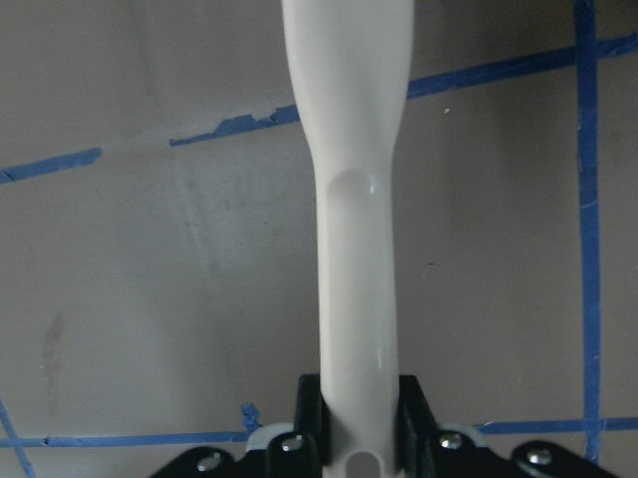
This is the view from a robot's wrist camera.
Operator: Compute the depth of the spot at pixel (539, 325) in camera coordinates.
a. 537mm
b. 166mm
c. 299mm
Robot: c
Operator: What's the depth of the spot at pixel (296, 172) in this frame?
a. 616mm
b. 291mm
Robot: b
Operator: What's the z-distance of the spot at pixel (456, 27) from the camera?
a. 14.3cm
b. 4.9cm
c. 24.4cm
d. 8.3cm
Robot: c
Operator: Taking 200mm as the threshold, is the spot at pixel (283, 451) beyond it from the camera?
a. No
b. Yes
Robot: a
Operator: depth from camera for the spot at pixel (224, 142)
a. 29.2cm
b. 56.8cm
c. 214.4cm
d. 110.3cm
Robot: a
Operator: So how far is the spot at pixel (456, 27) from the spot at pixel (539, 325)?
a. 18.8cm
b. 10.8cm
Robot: a
